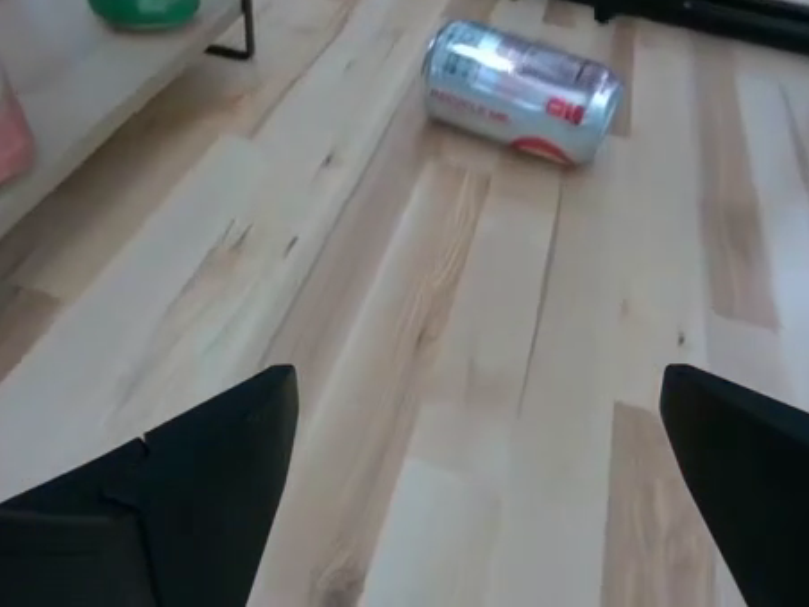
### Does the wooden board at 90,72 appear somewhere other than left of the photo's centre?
No.

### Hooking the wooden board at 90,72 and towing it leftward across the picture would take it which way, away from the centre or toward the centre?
Away from the centre.

